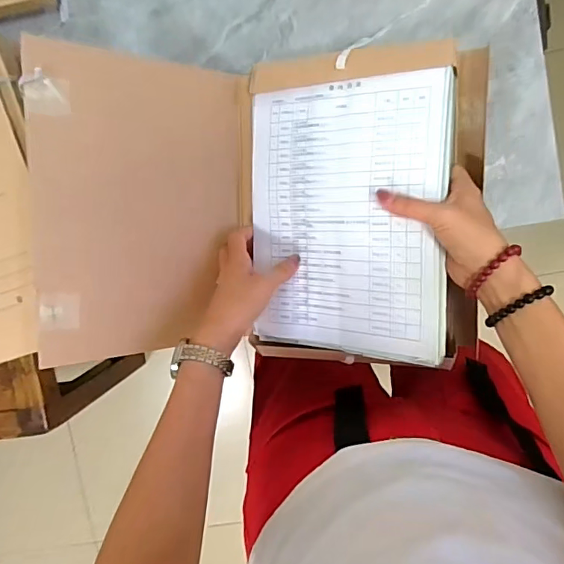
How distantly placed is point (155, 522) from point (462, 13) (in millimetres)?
587

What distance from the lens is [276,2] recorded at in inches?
21.33

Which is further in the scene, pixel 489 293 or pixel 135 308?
pixel 135 308

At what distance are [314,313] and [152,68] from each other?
313 mm

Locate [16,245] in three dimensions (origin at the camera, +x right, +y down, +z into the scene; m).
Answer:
(-0.267, -0.038, 0.498)

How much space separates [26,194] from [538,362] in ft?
1.602

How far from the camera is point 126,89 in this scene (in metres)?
0.495

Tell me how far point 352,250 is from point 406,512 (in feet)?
0.824

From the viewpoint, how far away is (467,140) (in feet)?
1.554

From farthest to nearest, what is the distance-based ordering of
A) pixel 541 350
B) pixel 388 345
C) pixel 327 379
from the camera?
pixel 327 379 → pixel 388 345 → pixel 541 350

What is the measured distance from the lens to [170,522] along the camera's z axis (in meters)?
0.378

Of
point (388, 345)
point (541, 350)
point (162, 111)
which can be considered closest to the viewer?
point (541, 350)

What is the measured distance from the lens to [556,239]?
1383mm

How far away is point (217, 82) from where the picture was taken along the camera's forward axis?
0.542 metres

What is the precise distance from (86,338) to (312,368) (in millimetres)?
335

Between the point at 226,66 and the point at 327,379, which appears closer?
the point at 226,66

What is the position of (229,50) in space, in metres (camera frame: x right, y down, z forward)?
(-0.061, -0.275, 0.559)

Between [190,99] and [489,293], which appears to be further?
[190,99]

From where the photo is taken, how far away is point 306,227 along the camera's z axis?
1.676 feet

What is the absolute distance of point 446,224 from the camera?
400 mm

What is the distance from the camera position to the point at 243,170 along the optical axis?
573mm

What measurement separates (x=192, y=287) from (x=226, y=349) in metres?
0.128

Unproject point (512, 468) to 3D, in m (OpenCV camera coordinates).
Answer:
(0.192, 0.154, 0.387)
